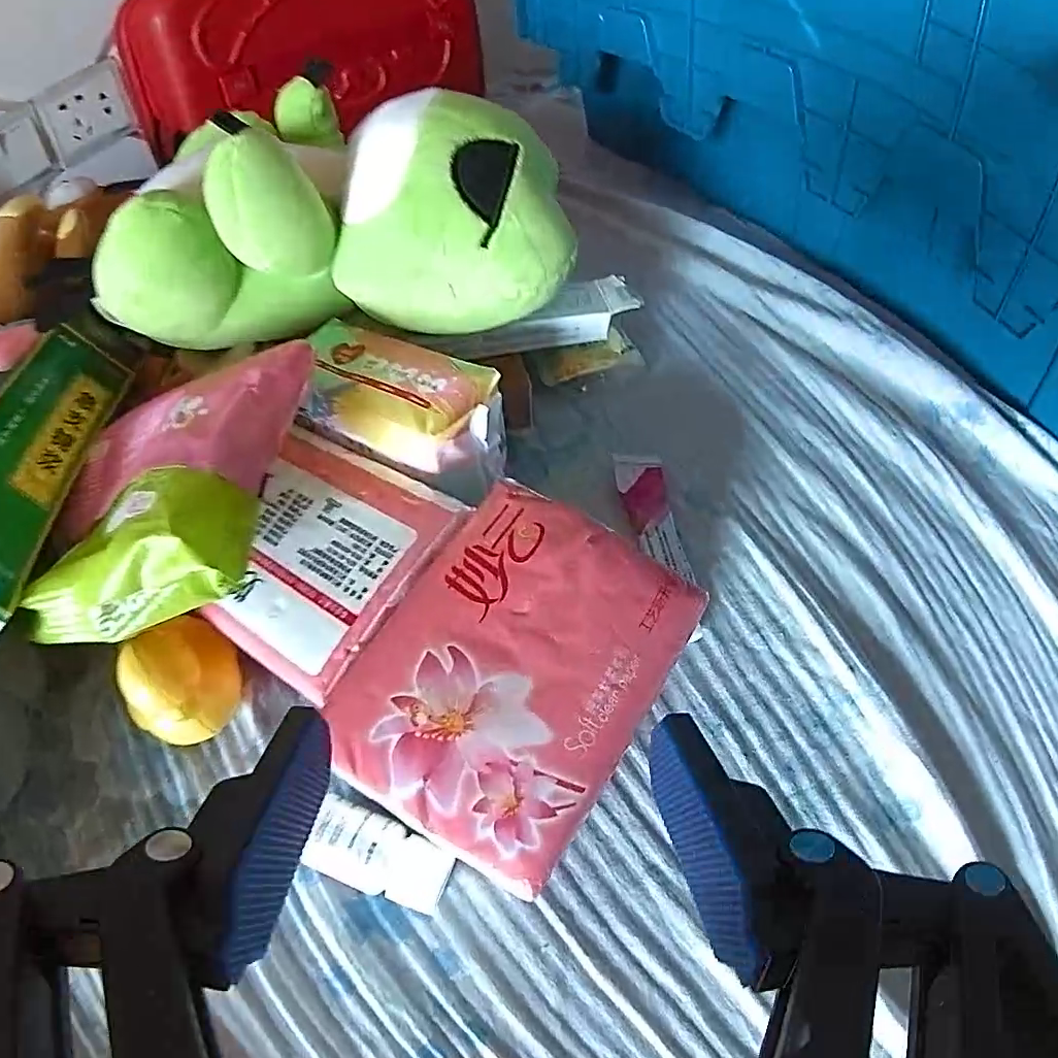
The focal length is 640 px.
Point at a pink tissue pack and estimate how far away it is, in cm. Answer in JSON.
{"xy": [507, 687], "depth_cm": 19.0}
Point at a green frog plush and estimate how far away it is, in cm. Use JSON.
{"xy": [363, 233], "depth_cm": 20.9}
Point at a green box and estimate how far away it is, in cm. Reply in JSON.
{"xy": [12, 481], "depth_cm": 20.3}
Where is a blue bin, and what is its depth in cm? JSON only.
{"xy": [899, 120], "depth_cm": 20.9}
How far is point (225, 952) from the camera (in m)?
0.061
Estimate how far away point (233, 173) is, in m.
0.178
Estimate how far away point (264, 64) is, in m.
0.348
